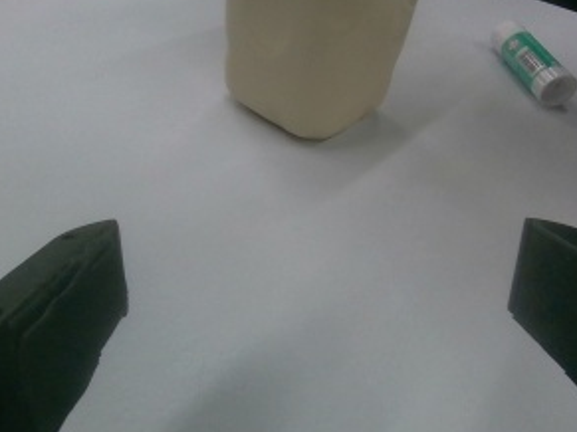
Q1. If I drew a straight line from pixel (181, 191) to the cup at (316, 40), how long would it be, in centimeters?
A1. 9.4 centimeters

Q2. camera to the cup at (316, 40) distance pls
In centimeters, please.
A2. 19.6 centimeters

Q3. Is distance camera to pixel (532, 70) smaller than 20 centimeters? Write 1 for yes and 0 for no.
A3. 0

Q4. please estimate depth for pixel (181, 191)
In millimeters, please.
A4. 204 millimeters

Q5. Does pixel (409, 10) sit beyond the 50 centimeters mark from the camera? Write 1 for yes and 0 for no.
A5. 0

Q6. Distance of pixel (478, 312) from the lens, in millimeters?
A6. 179 millimeters

